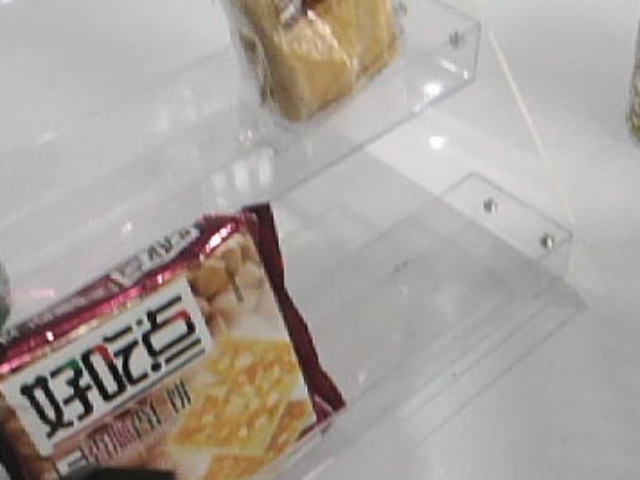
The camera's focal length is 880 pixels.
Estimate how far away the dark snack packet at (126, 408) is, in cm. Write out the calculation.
True size ≈ 13.6 cm
Opposite edges: (11, 476), (295, 310)
Apparent size = √((295 − 11)² + (476 − 310)²) = 329 px
Distance from the camera = focal length × true size / apparent size = 880 × 13.6 / 329 = 36.4 cm
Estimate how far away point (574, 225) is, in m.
0.558
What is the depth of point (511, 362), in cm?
48.4
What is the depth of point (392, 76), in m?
0.460
